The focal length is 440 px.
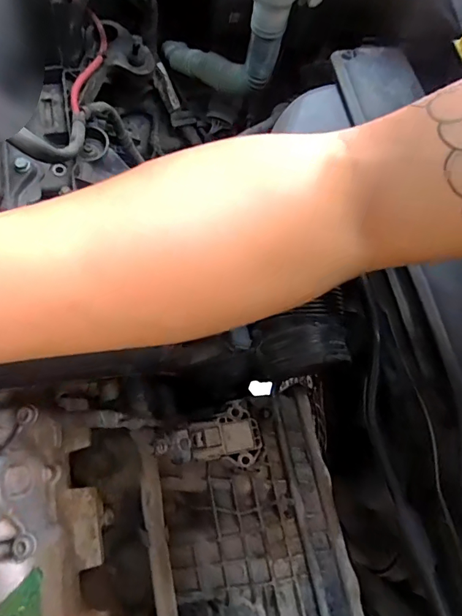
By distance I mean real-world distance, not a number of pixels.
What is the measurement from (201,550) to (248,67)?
49.9 centimetres

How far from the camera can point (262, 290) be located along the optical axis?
8.81 inches

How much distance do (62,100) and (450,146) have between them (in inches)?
18.40

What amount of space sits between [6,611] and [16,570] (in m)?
0.022

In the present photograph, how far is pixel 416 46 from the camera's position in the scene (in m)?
0.451

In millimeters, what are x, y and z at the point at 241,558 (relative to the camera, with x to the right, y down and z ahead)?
(5, 186, 333)

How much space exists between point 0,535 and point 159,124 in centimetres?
58.2

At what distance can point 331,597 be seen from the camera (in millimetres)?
353

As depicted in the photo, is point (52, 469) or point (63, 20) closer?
point (52, 469)

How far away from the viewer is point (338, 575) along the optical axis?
1.177 ft

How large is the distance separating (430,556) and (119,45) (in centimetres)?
62.1

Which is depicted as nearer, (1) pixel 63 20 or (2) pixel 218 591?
(2) pixel 218 591

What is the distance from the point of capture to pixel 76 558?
1.043 feet

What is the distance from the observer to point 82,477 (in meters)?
0.365

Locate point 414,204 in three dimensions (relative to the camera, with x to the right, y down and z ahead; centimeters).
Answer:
(8.2, -4.8, 20.5)

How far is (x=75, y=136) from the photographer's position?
0.464m

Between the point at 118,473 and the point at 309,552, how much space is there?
0.164 m

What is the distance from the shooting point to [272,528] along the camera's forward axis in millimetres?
351

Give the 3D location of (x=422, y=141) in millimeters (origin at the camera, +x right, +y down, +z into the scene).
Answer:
(83, -74, 199)

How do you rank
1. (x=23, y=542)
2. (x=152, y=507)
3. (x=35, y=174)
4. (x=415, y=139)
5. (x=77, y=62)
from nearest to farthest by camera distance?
(x=415, y=139) → (x=23, y=542) → (x=152, y=507) → (x=35, y=174) → (x=77, y=62)

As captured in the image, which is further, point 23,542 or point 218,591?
point 218,591

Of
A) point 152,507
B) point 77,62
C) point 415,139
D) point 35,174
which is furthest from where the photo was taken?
point 77,62

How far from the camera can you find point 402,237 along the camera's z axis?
0.727 ft
